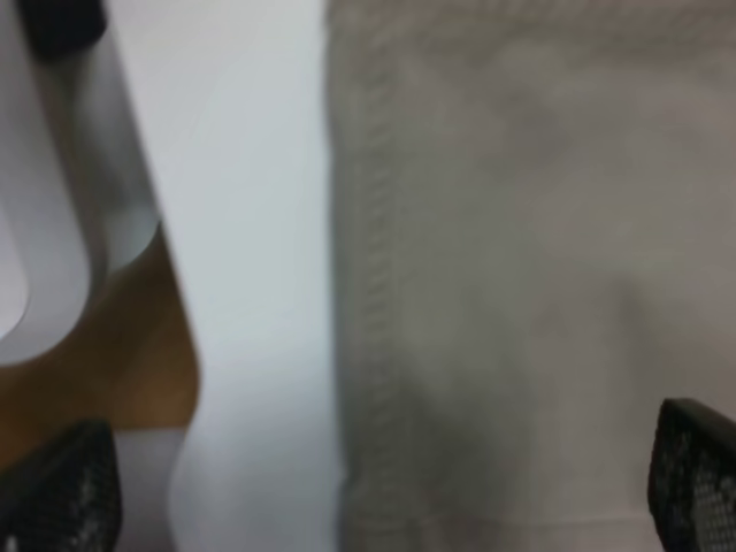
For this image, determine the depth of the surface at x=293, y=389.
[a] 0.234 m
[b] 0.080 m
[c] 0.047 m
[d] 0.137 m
a
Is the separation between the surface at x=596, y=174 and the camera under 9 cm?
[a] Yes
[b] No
b
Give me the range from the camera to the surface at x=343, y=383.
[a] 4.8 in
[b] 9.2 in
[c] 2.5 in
b
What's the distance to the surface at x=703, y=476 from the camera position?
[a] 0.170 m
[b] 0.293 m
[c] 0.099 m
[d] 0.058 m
c
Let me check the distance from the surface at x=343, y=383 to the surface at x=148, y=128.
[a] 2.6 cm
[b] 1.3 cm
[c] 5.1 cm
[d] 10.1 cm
d
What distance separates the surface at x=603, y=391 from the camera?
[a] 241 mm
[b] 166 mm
a
